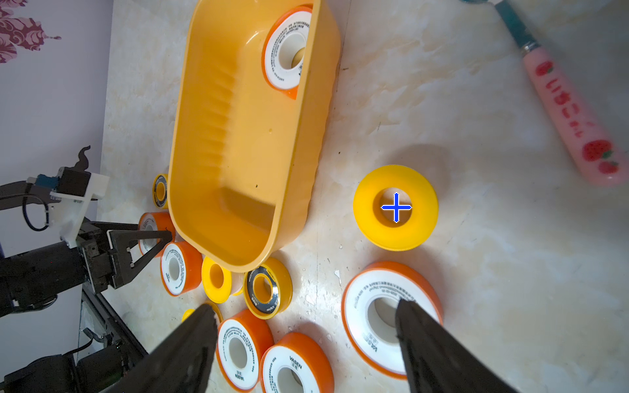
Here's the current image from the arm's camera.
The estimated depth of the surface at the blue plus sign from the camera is 18.2 cm.
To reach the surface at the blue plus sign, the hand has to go right.
